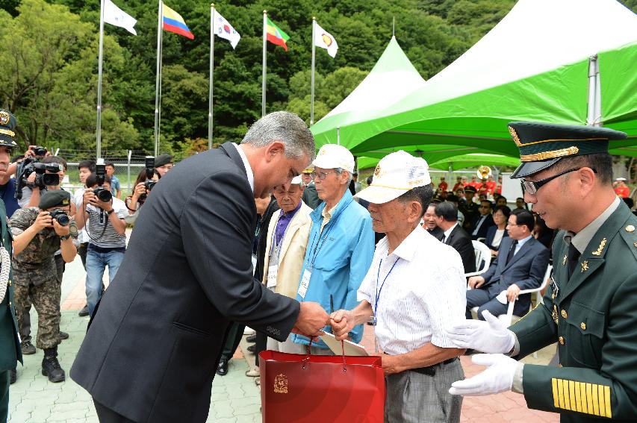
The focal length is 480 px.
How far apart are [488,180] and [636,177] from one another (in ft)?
44.5

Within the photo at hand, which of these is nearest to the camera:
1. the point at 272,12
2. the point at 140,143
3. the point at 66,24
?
the point at 66,24

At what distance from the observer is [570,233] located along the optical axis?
1.70 m

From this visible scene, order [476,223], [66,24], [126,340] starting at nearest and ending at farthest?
[126,340]
[476,223]
[66,24]

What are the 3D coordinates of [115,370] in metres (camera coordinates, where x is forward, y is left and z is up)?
(1.82, 0.77, -0.60)

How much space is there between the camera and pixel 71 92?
3073 centimetres

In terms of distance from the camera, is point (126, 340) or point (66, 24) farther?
point (66, 24)

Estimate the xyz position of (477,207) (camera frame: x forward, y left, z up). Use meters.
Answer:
(11.68, -3.85, 0.11)

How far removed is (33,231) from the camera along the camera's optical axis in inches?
152

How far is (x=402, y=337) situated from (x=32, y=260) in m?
3.97

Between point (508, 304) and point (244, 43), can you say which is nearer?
point (508, 304)

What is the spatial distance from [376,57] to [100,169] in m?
46.8

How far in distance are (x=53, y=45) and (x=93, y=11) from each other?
14.5m

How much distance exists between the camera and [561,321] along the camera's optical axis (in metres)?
1.67

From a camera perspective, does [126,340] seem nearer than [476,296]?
Yes

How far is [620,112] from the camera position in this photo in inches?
147

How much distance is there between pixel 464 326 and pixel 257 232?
3741 millimetres

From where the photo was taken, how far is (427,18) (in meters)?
58.7

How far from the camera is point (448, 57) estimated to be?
53.0 metres

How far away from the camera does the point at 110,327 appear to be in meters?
1.88

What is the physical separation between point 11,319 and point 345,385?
2.08m

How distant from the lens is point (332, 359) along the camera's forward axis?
204 centimetres

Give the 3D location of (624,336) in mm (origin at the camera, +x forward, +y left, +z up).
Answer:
(1343, -851, -349)
